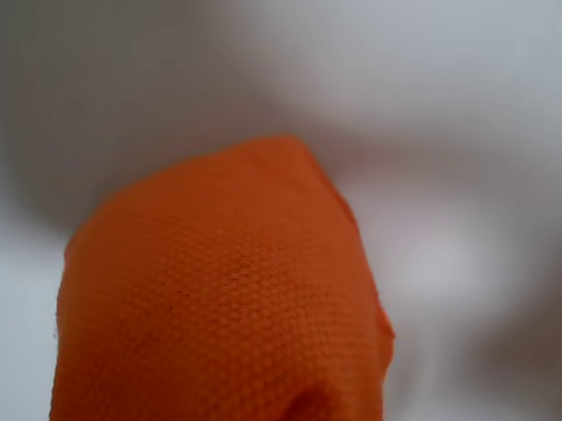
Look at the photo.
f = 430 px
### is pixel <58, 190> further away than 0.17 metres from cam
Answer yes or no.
No.

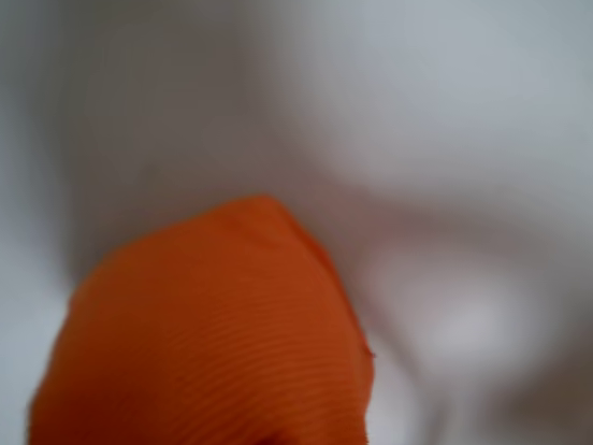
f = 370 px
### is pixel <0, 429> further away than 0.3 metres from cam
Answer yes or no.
No.

